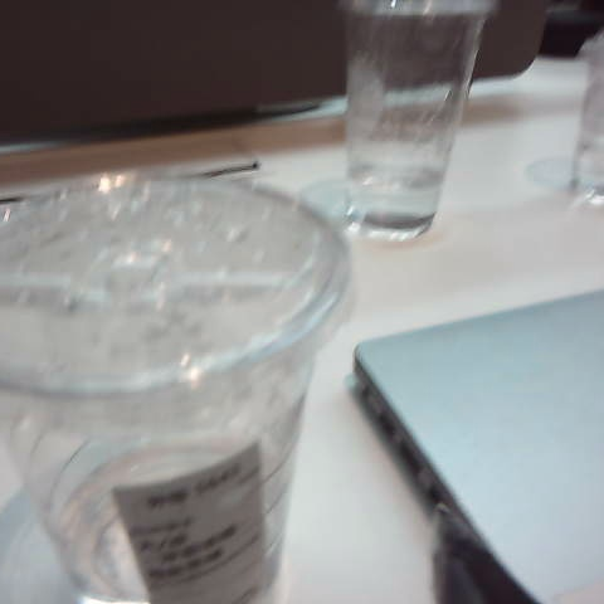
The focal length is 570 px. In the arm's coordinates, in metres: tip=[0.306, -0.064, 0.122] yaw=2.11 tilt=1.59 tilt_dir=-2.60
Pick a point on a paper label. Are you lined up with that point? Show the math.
Paper label: pixel (194, 525)
Spot straight below the gripper: below the picture
Offset right in the picture ≈ -0.008 m
Offset up in the picture ≈ 0.022 m
Picture right, in the arm's axes = (cos(yaw), sin(yaw)) = (cos(2.11), sin(2.11)) = (-0.513, 0.858)
Picture up, in the arm's axes = (-sin(yaw), cos(yaw)) = (-0.858, -0.513)
Move = offset right × picture right + offset up × picture up = -0.008 × (-0.513, 0.858) + 0.022 × (-0.858, -0.513) = (-0.015, -0.018) m
Goal = tip + move = (0.306, -0.064) + (-0.015, -0.018) = (0.291, -0.082) m
Distance to move = √((-0.015)² + (-0.018)²) = 0.023 m
Lined up (within 0.02 m)? 0.023 ≥ 0.02, so no
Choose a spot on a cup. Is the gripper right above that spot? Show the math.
Cup: pixel (412, 49)
Spot straight below the gripper: below the picture
Offset right in the picture ≈ 0.097 m
Offset up in the picture ≈ 0.307 m
Picture right, in the arm's axes = (cos(yaw), sin(yaw)) = (cos(2.11), sin(2.11)) = (-0.513, 0.858)
Picture up, in the arm's axes = (-sin(yaw), cos(yaw)) = (-0.858, -0.513)
Move = offset right × picture right + offset up × picture up = 0.097 × (-0.513, 0.858) + 0.307 × (-0.858, -0.513) = (-0.313, -0.074) m
Goal = tip + move = (0.306, -0.064) + (-0.313, -0.074) = (-0.007, -0.138) m
Distance to move = √((-0.313)² + (-0.074)²) = 0.322 m
Lined up (within 0.02 m)? 0.322 ≥ 0.02, so no
